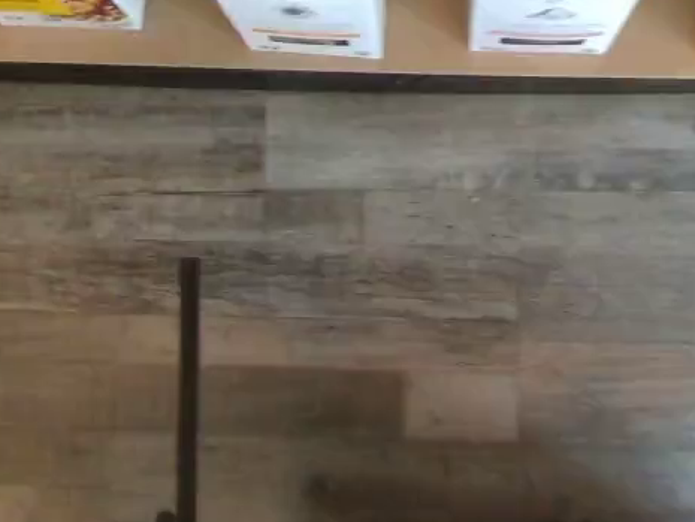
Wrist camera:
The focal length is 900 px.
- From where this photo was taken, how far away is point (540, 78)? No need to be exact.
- Roughly 81 centimetres.
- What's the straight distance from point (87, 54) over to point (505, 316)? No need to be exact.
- Roughly 46 centimetres.
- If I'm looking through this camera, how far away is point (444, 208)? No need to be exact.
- Roughly 86 centimetres.
